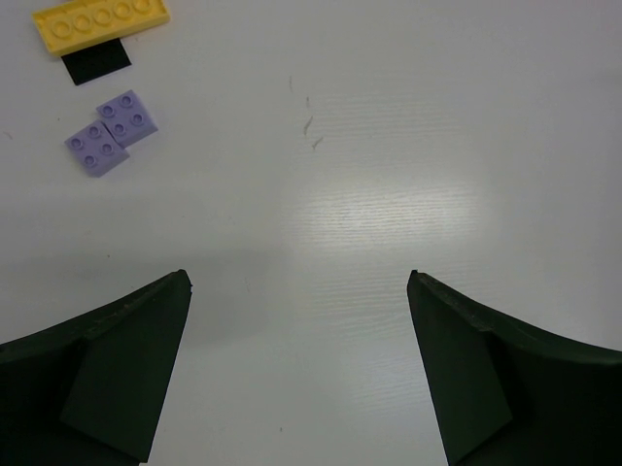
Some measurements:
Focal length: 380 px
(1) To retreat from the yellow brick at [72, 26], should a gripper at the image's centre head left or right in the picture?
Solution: Right.
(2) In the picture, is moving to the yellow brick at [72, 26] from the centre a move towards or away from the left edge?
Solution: Towards.
